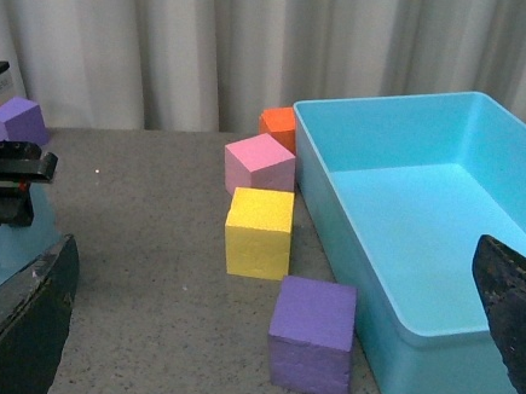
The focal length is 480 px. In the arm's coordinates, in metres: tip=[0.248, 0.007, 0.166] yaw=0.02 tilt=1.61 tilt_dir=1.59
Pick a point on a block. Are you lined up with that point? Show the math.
Block: at (313, 318)
Going straight down, the gripper lands: below the image
Offset right in the image ≈ 0.049 m
Offset up in the image ≈ 0.167 m
Image right, in the arm's axes = (cos(yaw), sin(yaw)) = (cos(0.02), sin(0.02)) = (1.000, 0.020)
Image up, in the arm's axes = (-sin(yaw), cos(yaw)) = (-0.020, 1.000)
Move = offset right * image right + offset up * image up = 0.049 * (1.000, 0.020) + 0.167 * (-0.020, 1.000) = (0.046, 0.168) m
Goal = tip + move = (0.248, 0.007) + (0.046, 0.168) = (0.294, 0.175) m
Distance to move = sqrt(0.046^2 + 0.168^2) = 0.174 m
Lined up (within 0.02 m)? 0.174 >= 0.02, so no
